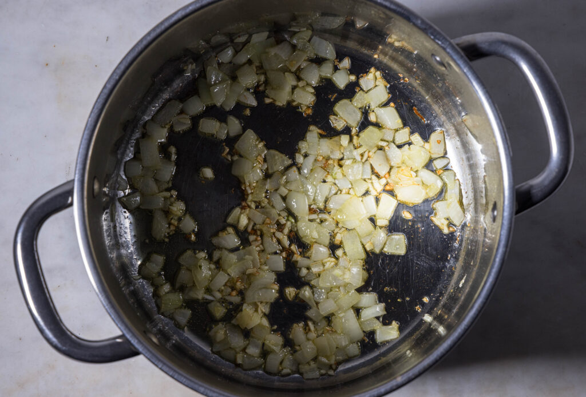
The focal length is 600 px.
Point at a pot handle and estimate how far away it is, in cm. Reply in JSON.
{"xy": [545, 102], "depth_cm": 30.7}
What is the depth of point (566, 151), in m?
0.31
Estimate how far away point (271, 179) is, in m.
0.36
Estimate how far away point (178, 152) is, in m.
0.37
